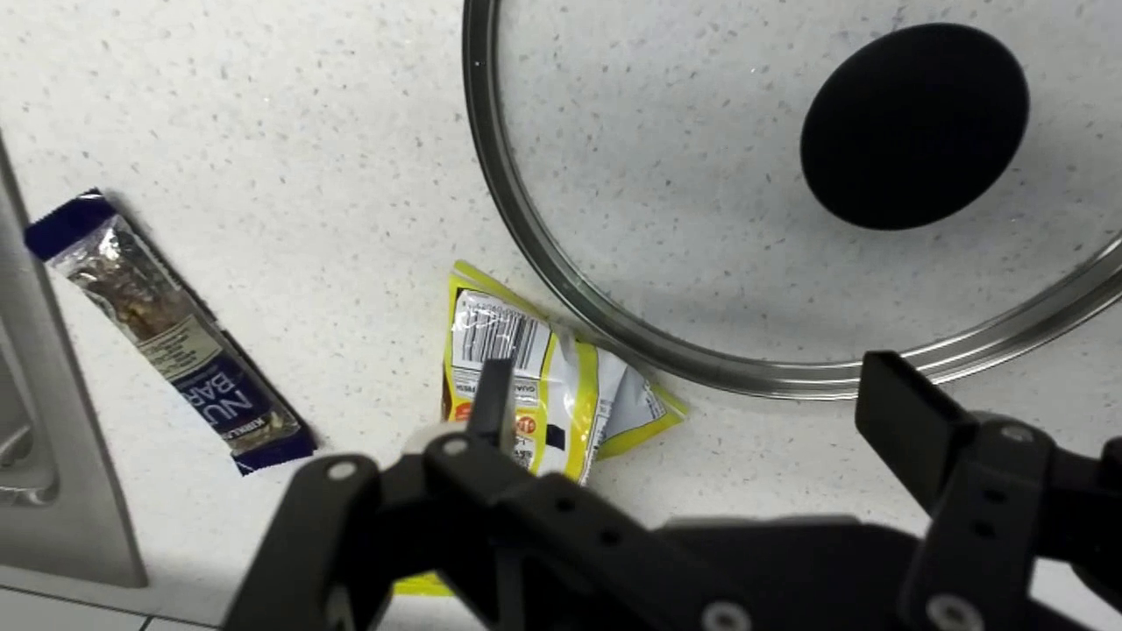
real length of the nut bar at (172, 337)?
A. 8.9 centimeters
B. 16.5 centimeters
B
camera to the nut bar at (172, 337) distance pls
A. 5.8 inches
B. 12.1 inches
B
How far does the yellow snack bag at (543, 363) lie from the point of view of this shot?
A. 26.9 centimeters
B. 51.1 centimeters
A
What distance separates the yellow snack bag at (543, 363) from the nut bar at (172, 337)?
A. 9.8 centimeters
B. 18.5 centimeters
B
